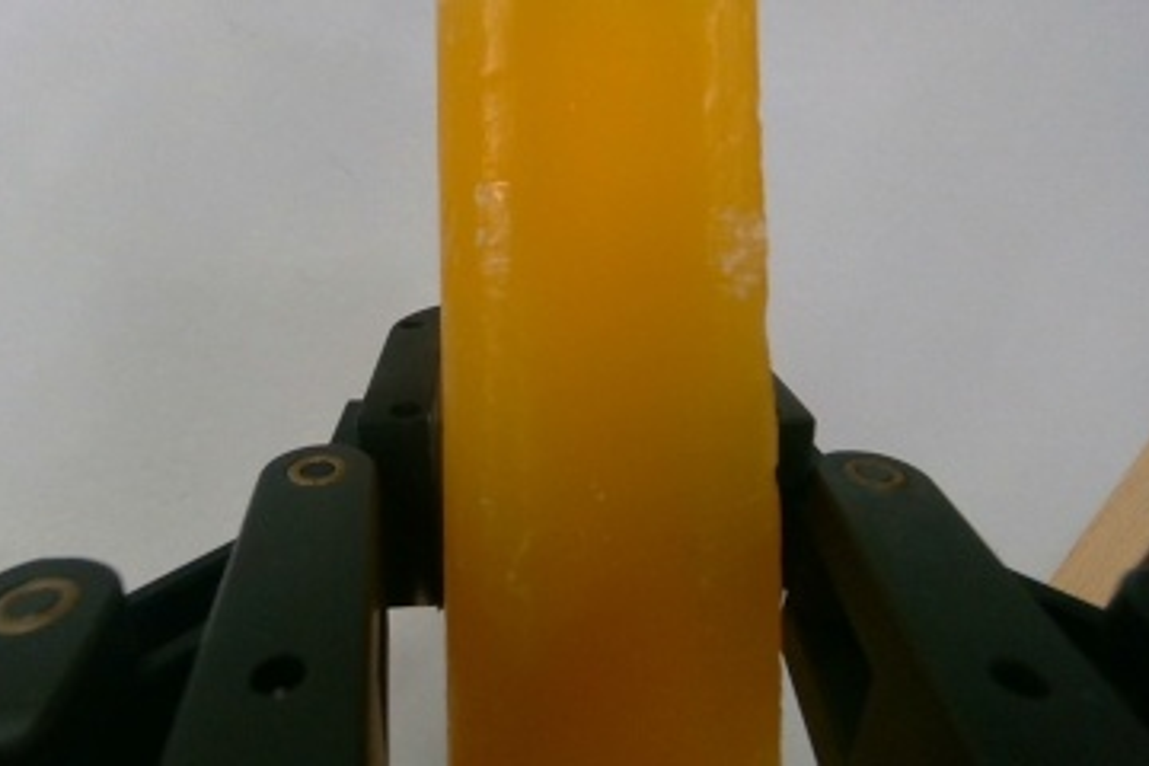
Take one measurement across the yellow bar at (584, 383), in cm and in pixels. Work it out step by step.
Physical size ≈ 3.4 cm
Edge pixels: (445, 383), (770, 383)
Size in pixels = 770 - 445 = 325 px
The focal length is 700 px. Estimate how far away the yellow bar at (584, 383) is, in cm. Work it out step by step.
Distance from the camera = focal length × physical size / size in pixels = 700 × 3.4 / 325 = 7.3 cm
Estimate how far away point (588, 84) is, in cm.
7.1
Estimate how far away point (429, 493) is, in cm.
8.3
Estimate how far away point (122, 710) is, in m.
0.060
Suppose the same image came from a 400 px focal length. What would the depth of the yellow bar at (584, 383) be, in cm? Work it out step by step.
Distance from the camera = focal length × physical size / size in pixels = 400 × 3.4 / 325 = 4.2 cm
